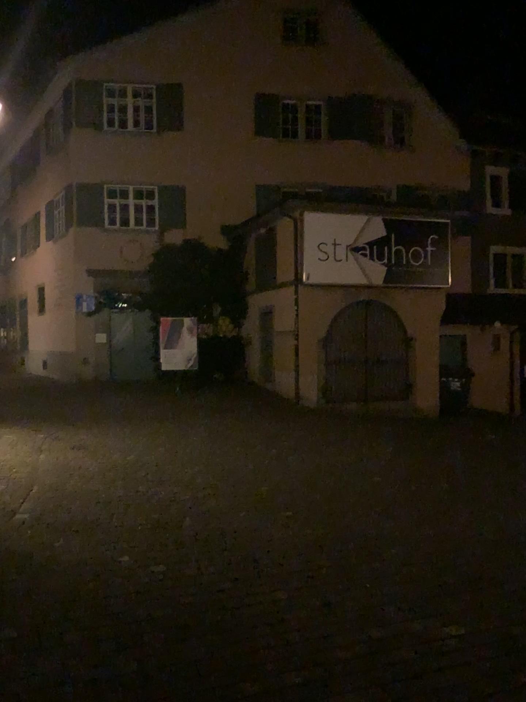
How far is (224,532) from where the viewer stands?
4.35 metres

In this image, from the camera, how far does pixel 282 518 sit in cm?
475

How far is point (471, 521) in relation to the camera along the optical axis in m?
4.83

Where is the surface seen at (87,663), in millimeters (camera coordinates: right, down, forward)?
(-766, 1406, 2564)

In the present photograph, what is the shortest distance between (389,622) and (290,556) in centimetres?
99

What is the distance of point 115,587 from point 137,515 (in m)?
1.25

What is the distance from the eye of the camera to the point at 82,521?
4.38 meters

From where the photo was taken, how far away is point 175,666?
101 inches

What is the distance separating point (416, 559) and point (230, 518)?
4.88ft

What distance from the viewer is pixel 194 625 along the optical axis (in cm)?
295

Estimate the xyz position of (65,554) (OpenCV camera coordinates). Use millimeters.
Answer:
(-1268, 1360, 3771)

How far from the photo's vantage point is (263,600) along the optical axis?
3.27 m

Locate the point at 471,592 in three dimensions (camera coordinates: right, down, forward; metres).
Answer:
(1.26, 1.50, 3.51)

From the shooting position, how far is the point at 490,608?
331cm

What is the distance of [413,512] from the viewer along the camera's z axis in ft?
16.4
